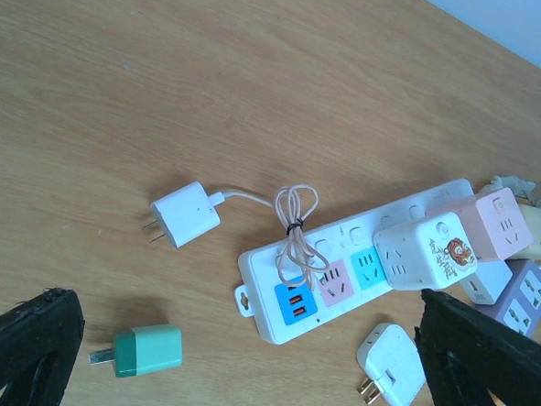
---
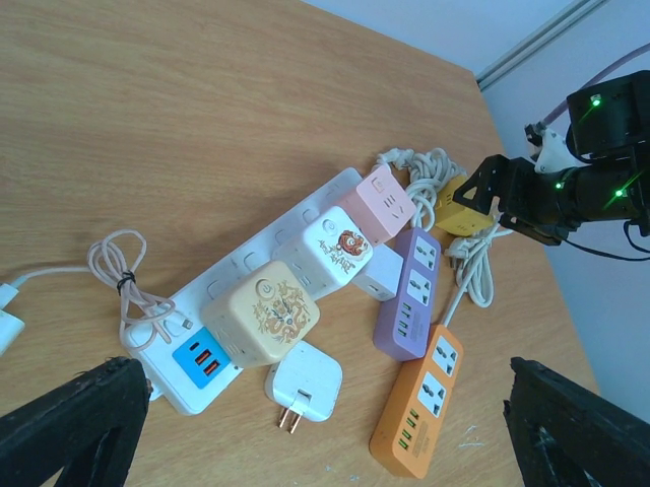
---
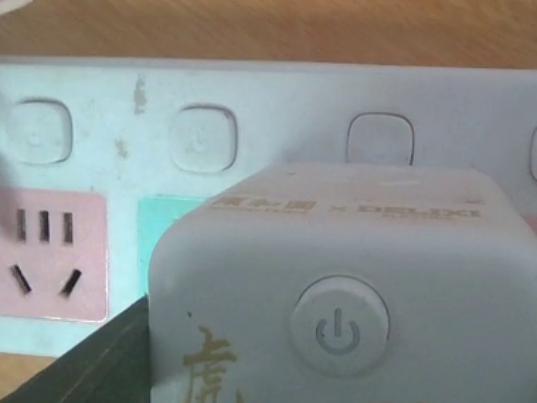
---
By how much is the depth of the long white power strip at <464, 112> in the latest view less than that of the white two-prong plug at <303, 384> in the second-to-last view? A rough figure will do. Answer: 22 cm
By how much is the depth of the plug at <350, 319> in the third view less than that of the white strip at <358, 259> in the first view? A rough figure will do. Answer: 27 cm
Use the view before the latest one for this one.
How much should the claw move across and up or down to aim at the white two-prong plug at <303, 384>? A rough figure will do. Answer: Left: 2 cm; down: 19 cm
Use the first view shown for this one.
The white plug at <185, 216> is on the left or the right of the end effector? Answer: Left
